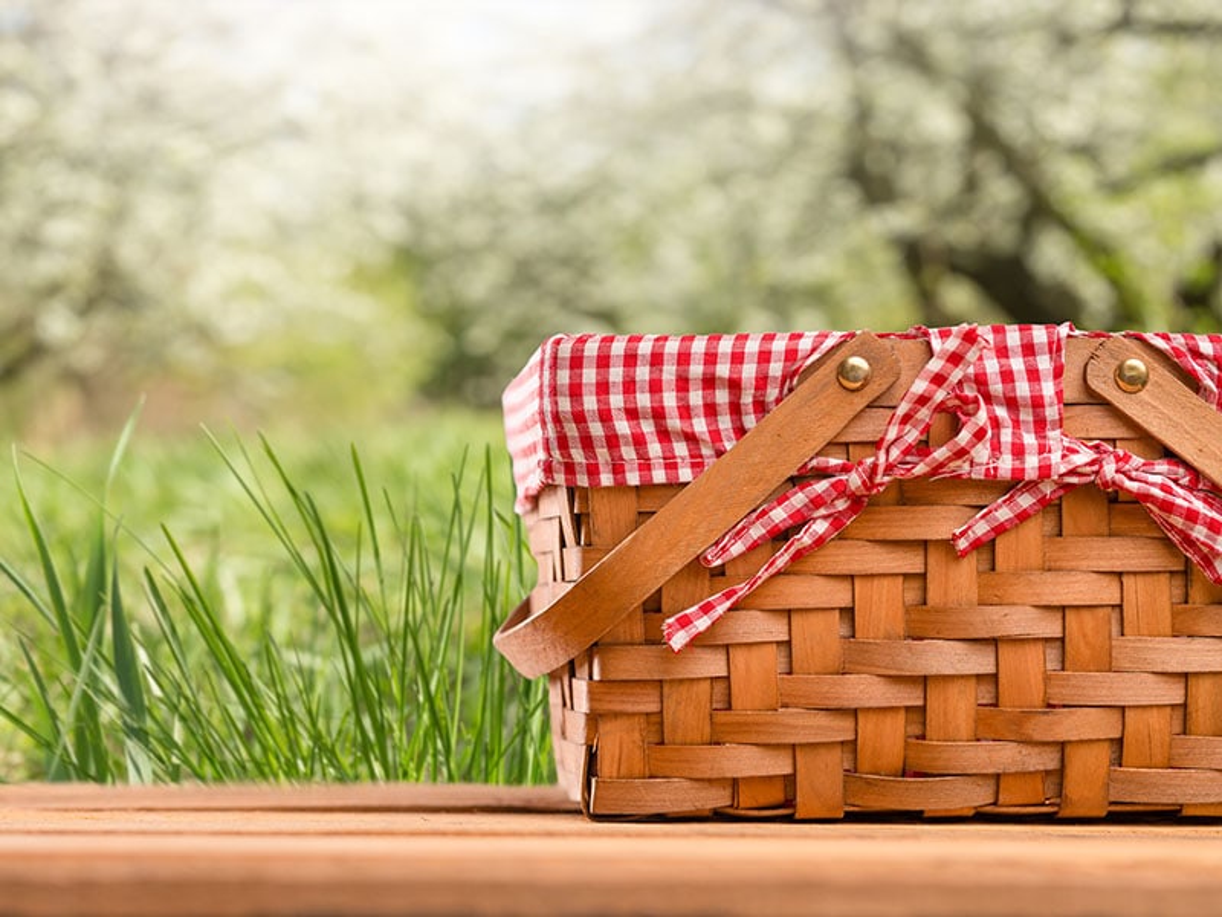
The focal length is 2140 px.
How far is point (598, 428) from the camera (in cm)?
79.3
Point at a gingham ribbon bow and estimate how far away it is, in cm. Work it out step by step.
Location: (853, 479)
Endpoints: (663, 635), (987, 344)
Size in the image = √((987 - 663)² + (635 - 344)²) = 435 px
Actual size ≈ 15.9 cm
Depth = focal length × actual size / size in the image = 2140 × 15.9 / 435 = 78.2 cm
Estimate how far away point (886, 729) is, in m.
0.795
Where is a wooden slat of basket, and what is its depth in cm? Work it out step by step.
Location: (1085, 659)
Endpoints: (1085, 815), (1088, 488)
Size in the image = √((1088 - 1085)² + (815 - 488)²) = 327 px
Actual size ≈ 12.2 cm
Depth = focal length × actual size / size in the image = 2140 × 12.2 / 327 = 79.8 cm
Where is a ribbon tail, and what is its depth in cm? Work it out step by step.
Location: (766, 572)
Endpoints: (666, 641), (865, 500)
Size in the image = √((865 - 666)² + (641 - 500)²) = 244 px
Actual size ≈ 8.9 cm
Depth = focal length × actual size / size in the image = 2140 × 8.9 / 244 = 78.1 cm
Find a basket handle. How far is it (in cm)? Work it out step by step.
Location: (701, 509)
Endpoints: (515, 665), (891, 350)
Size in the image = √((891 - 515)² + (665 - 350)²) = 491 px
Actual size ≈ 17.9 cm
Depth = focal length × actual size / size in the image = 2140 × 17.9 / 491 = 78.0 cm
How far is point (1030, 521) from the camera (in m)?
0.796
